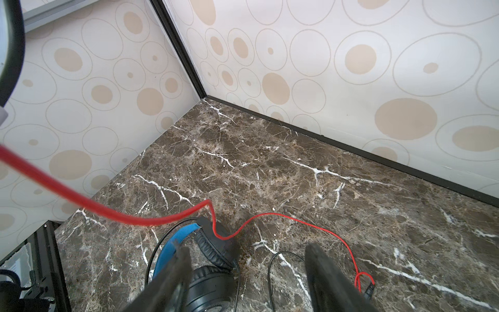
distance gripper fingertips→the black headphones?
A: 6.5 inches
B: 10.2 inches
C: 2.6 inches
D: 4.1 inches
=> B
